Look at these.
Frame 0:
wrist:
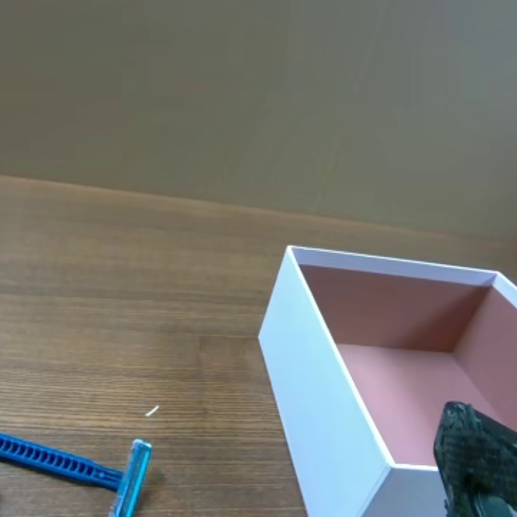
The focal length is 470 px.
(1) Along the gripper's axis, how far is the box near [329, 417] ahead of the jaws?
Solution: 12.0 centimeters
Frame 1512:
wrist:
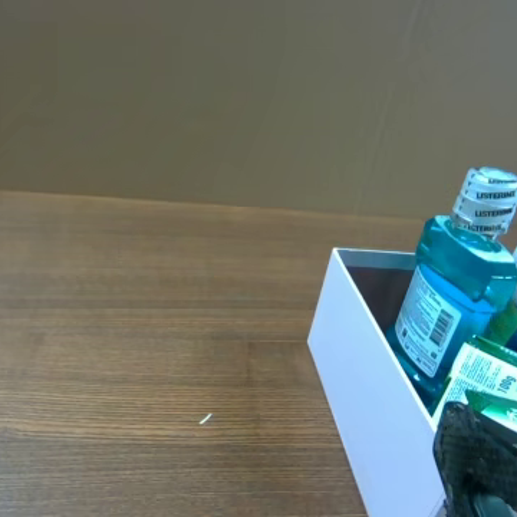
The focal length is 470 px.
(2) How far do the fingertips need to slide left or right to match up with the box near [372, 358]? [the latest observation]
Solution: 9.3 centimeters to the right
